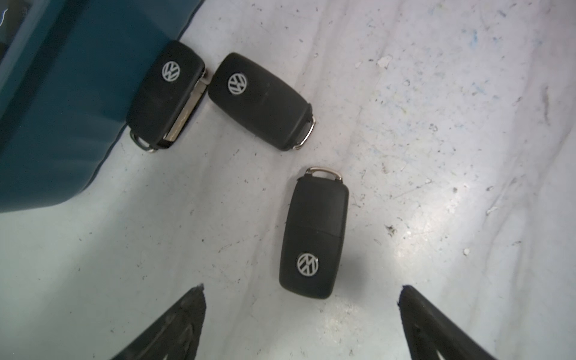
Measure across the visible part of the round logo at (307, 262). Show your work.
Actual span ≈ 1.2 cm
Edges: (307, 253), (307, 276)
Apparent span = 276 − 253 = 23 px
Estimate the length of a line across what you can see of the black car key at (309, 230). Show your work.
Actual span ≈ 3.2 cm
Edges: (285, 227), (343, 236)
Apparent span = √((343 − 285)² + (236 − 227)²) = 59 px
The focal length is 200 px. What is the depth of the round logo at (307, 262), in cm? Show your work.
Distance from the camera = focal length × actual span ÷ apparent span = 200 × 1.2 ÷ 23 = 10.4 cm
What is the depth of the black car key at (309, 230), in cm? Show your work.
Distance from the camera = focal length × actual span ÷ apparent span = 200 × 3.2 ÷ 59 = 10.8 cm
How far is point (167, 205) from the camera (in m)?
0.14
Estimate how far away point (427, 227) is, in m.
0.12
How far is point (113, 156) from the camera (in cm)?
14.3
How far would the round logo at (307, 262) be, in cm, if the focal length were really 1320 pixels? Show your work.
Distance from the camera = focal length × actual span ÷ apparent span = 1320 × 1.2 ÷ 23 = 68.9 cm
